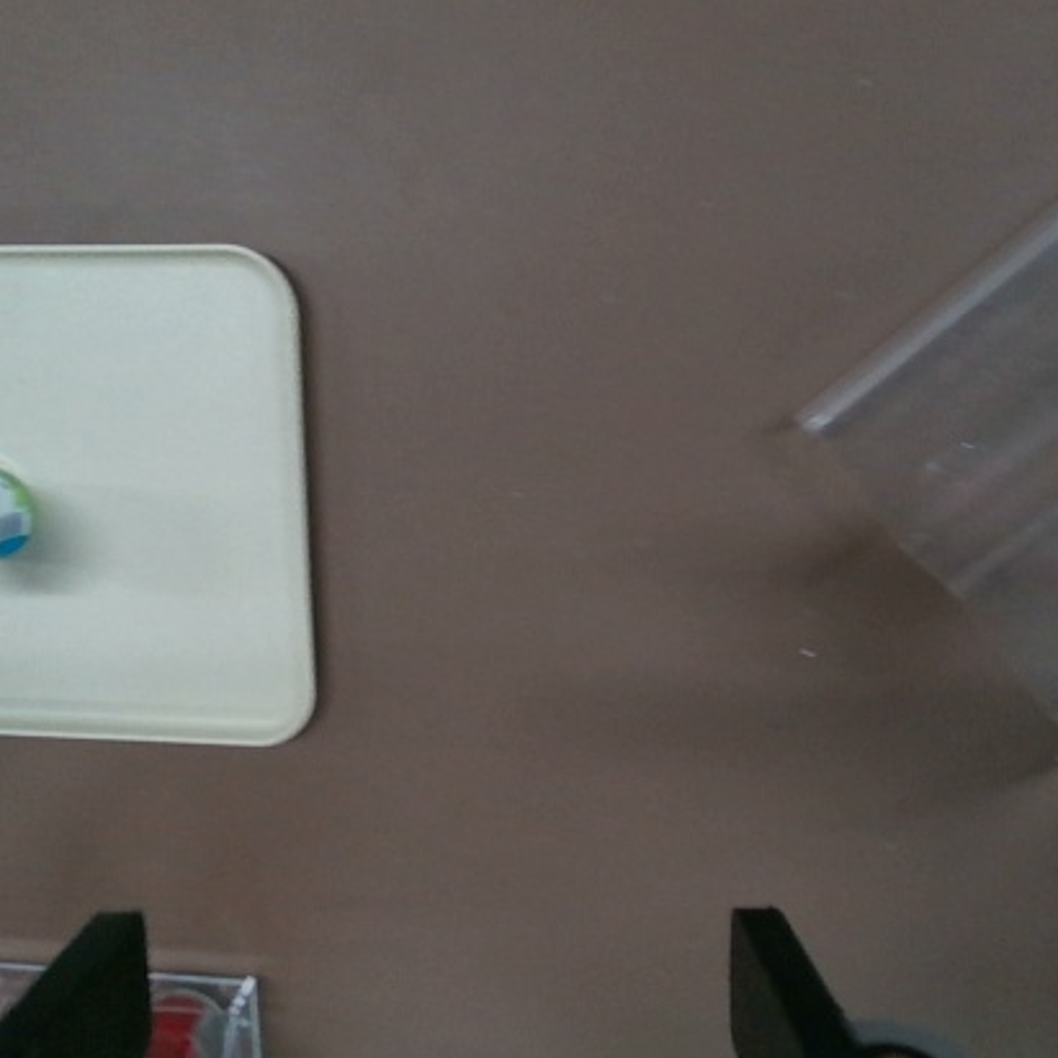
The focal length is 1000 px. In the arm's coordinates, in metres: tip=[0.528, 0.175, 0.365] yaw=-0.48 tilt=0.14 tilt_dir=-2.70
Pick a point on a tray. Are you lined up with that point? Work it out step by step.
Tray: at (163, 603)
Spot straight below the gripper: (552, 504)
Gap right in the picture: about -0.216 m
Gap up in the picture: about -0.054 m
Picture right, in the arm's axes = (cos(yaw), sin(yaw)) = (cos(-0.48), sin(-0.48)) = (0.887, -0.462)
Picture up, in the arm's axes = (-sin(yaw), cos(yaw)) = (0.462, 0.887)
Move = gap right * picture right + gap up * picture up = -0.216 * (0.887, -0.462) + (-0.054) * (0.462, 0.887) = (-0.217, 0.052) m
New position = tip + move = (0.528, 0.175) + (-0.217, 0.052) = (0.311, 0.227) m
Length of the move = sqrt((-0.217)^2 + 0.052^2) = 0.223 m
Lined up (within 0.02 m)? 0.223 >= 0.02, so no
